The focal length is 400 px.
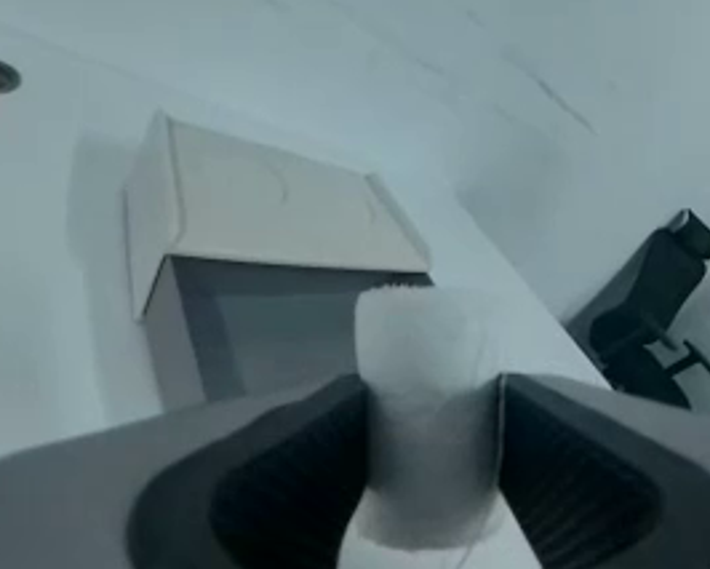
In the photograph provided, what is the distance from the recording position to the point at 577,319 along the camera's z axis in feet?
5.766

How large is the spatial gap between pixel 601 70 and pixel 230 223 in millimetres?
822

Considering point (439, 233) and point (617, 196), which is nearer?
point (439, 233)

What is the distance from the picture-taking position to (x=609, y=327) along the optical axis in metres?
1.618

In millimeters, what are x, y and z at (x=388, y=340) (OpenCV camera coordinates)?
(8, 14, 105)

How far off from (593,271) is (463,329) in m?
1.601

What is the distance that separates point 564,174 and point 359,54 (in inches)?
25.81

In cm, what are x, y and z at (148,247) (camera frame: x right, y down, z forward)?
(-13.0, -1.9, 24.6)

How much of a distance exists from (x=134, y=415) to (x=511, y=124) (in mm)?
742

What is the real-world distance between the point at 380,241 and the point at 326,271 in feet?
0.225

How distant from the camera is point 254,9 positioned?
412 millimetres

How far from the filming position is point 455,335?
0.101 meters

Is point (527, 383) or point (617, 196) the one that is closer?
point (527, 383)

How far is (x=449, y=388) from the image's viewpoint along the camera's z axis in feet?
0.335

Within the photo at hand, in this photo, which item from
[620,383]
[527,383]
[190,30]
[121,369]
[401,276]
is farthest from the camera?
[620,383]

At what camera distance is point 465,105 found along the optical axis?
0.626 m

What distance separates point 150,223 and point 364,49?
400 millimetres

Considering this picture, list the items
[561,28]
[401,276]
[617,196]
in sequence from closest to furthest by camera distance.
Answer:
[401,276] → [561,28] → [617,196]

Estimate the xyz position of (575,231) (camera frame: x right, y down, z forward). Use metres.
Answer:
(0.679, -0.144, 1.124)

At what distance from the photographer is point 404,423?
4.16 inches

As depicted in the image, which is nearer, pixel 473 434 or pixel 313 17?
pixel 473 434

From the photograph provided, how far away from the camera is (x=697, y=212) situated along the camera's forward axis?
1.540m

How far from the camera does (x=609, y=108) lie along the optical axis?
0.759 m
